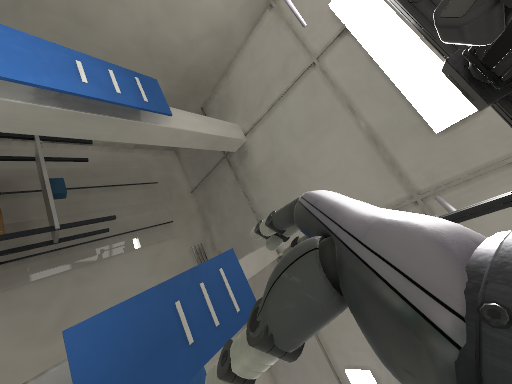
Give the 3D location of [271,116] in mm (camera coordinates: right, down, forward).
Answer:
(200, -977, 2419)

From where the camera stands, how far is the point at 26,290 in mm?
1799

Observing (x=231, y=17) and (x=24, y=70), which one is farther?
(x=231, y=17)

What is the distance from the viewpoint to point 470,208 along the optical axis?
30.68 inches

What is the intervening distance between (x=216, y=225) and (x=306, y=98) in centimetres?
242.4

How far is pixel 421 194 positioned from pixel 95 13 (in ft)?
10.707

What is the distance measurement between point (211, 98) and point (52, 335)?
338.4 cm

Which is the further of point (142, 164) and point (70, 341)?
point (142, 164)

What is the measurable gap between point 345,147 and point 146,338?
212.2 cm

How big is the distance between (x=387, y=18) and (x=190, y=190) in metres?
3.500

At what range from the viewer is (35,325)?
5.692ft

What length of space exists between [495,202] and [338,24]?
80.00 inches

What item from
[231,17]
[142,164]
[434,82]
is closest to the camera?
[434,82]

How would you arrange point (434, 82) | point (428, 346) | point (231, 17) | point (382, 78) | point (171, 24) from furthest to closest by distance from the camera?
point (231, 17) > point (171, 24) > point (382, 78) > point (434, 82) > point (428, 346)

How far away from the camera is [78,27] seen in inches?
66.73

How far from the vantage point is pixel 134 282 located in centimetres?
237.8

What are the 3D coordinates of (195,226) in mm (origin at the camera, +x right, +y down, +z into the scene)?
(-1086, 619, 3356)

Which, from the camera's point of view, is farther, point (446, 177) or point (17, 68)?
point (446, 177)

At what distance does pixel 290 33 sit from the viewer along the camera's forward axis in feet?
7.051

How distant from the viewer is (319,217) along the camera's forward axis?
88 millimetres

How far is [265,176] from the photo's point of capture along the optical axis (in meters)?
2.579

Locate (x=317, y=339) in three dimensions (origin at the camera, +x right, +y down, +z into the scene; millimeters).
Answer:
(765, 1836, 2328)

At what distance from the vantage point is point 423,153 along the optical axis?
1.573 metres
